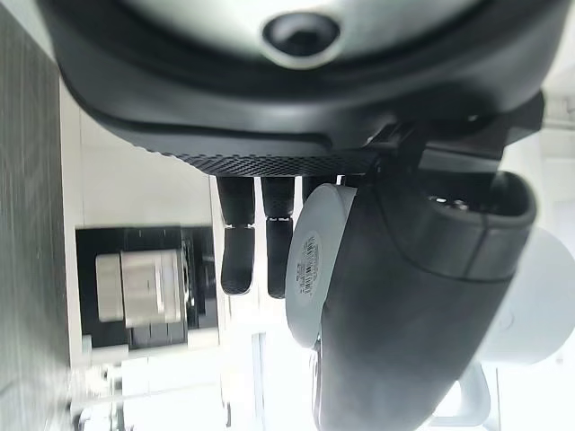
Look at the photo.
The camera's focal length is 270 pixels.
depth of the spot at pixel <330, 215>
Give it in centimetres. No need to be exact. 10
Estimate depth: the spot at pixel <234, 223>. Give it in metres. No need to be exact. 0.15
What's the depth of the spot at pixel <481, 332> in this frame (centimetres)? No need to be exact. 6
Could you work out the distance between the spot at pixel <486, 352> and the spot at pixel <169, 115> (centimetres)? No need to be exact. 11
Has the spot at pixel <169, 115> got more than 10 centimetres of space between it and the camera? Nope.
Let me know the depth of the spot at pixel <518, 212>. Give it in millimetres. 53
